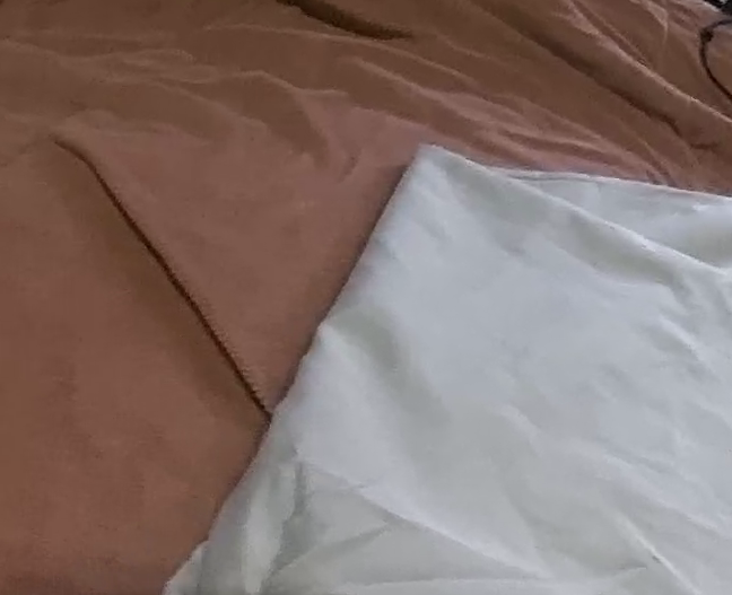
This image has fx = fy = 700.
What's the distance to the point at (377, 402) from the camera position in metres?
0.235 meters or so.
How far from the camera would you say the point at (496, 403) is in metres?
The camera is 0.247 meters from the point at (496, 403).
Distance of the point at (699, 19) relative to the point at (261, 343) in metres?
Roughly 0.563 meters in a straight line.
